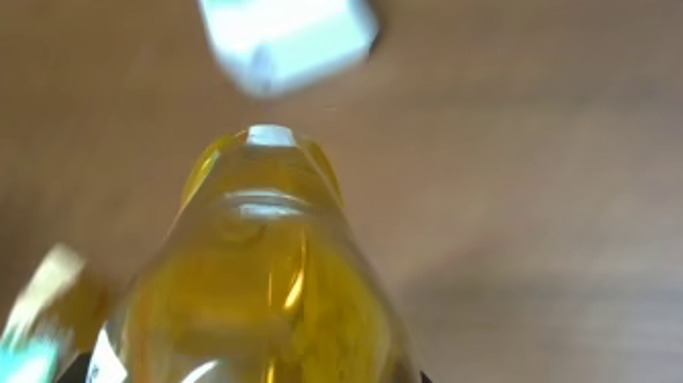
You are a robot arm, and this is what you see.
As far as I can tell, the surface at (631, 310) is 318 mm from the camera.
From the lens, the surface at (27, 284) is about 472 mm away.
Going straight from the surface at (673, 192) to the surface at (631, 310) covers 59 mm.
